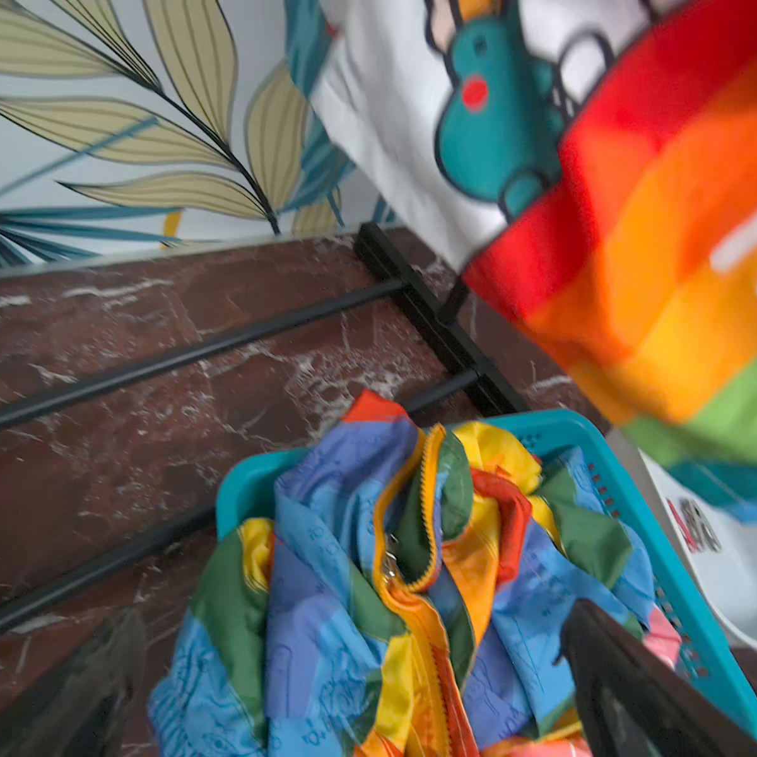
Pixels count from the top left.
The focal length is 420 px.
Prompt: After going 200 millimeters forward, am I still short of the teal basket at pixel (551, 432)? Write 1 for yes and 0 for no.
Response: 1

Prompt: Is the teal basket further left than the gripper is? Write 1 for yes and 0 for no.
Response: 0

